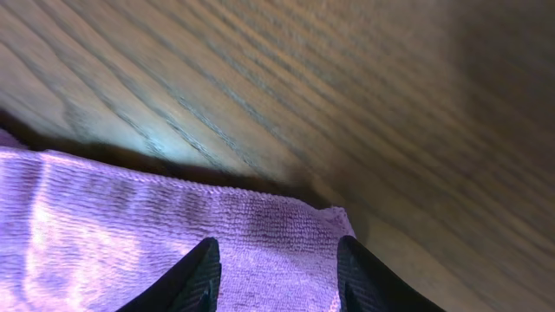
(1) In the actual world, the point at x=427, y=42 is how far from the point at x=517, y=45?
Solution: 40 millimetres
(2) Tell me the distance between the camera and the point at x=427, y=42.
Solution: 127 millimetres
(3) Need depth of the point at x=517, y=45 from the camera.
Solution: 125 millimetres
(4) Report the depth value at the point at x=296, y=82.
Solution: 131 millimetres
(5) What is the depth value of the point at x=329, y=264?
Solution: 121 millimetres
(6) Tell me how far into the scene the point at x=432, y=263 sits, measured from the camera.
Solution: 135 millimetres
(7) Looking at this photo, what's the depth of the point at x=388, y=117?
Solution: 131 millimetres
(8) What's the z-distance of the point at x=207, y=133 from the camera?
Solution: 136 millimetres
